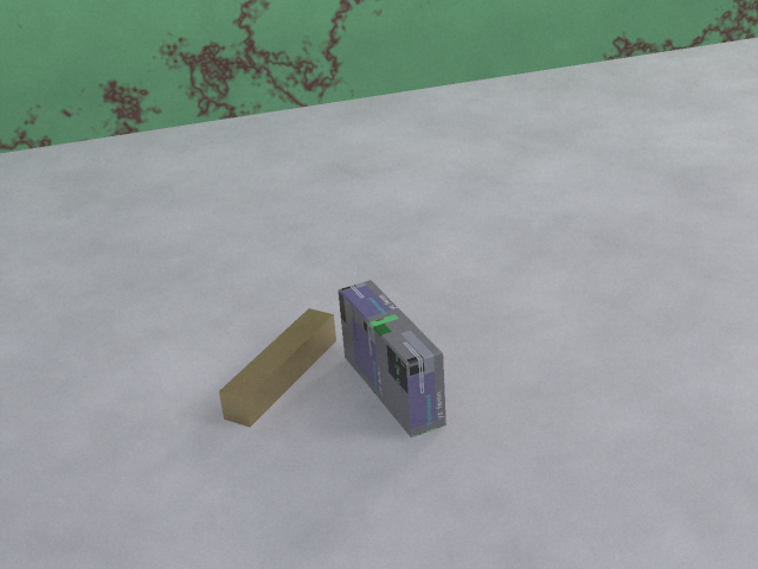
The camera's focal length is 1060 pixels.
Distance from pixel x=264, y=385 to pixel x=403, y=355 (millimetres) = 72
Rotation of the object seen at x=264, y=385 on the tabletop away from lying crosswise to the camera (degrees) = 61
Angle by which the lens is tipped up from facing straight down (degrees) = 60
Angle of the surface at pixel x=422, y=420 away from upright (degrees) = 0
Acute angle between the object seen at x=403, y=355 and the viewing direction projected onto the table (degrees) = 23
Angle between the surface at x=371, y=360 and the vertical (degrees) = 0
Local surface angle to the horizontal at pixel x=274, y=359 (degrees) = 1
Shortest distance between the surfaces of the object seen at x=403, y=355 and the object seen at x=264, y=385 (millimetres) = 12
